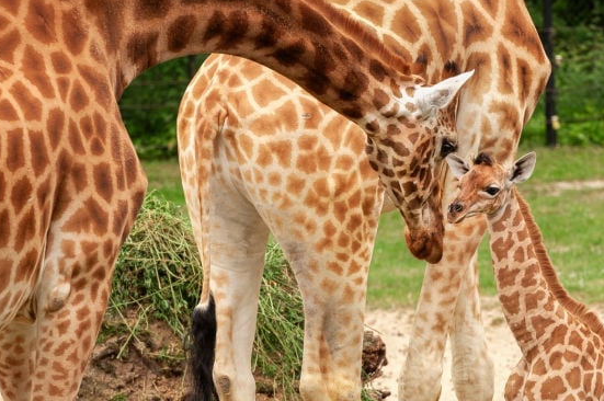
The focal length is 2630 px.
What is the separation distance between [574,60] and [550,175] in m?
6.77

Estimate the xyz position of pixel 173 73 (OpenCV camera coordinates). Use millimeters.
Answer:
(-1835, -1811, 37700)

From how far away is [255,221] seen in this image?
416 inches

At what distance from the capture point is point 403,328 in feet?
68.5

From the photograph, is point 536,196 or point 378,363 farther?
point 536,196

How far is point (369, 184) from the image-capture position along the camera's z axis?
9.99 meters

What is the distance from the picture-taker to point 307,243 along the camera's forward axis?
987cm

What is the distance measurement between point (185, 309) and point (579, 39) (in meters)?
27.4

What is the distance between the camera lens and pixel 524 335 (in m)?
10.3

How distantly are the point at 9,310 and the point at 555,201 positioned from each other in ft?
73.6

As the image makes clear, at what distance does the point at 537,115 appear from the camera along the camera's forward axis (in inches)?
1555

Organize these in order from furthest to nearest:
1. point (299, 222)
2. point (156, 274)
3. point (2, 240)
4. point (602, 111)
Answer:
1. point (602, 111)
2. point (156, 274)
3. point (299, 222)
4. point (2, 240)

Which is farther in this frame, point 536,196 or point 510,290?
point 536,196

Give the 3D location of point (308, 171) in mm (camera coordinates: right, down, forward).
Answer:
(25, -108, 9810)

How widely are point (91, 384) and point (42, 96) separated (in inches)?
211

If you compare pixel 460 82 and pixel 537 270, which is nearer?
pixel 460 82

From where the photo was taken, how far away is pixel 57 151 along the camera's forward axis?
7.90 m

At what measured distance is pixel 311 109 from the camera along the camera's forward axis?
9.98 m

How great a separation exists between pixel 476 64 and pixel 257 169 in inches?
49.4

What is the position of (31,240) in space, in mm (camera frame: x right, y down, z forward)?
(-800, 118, 7776)

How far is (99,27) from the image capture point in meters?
8.33

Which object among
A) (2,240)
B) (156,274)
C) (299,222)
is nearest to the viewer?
(2,240)

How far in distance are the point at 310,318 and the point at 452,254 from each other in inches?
34.2
